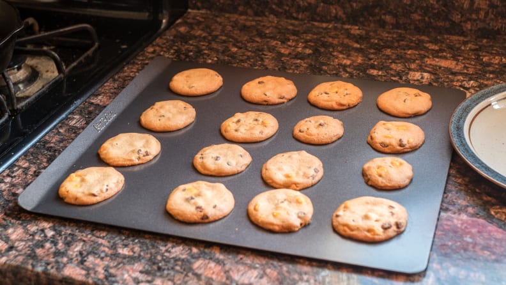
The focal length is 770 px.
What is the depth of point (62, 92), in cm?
96.9
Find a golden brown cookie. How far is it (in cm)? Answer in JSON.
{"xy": [370, 219], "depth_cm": 74.4}
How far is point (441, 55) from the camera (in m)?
1.050
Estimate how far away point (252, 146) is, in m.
0.877
